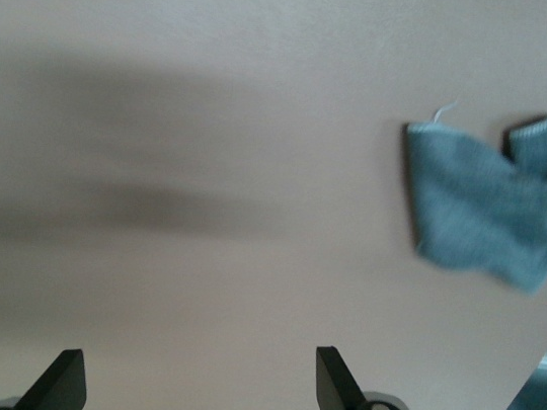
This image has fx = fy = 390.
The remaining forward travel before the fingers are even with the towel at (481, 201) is 192 millimeters.
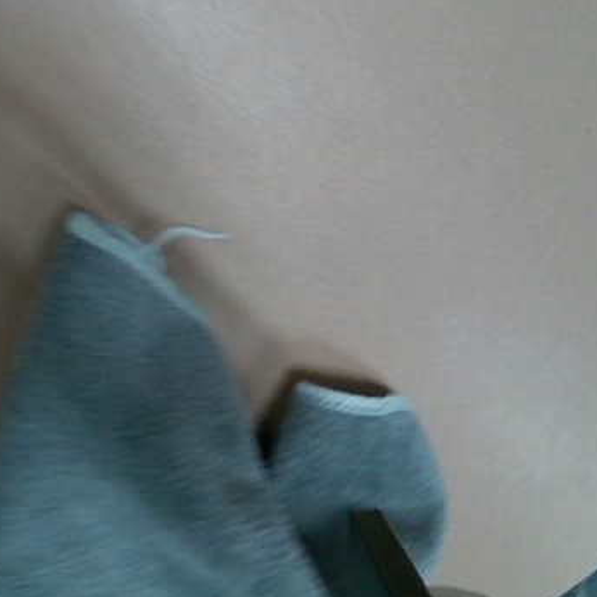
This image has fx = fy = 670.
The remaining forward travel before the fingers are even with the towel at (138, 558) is 61 millimeters.
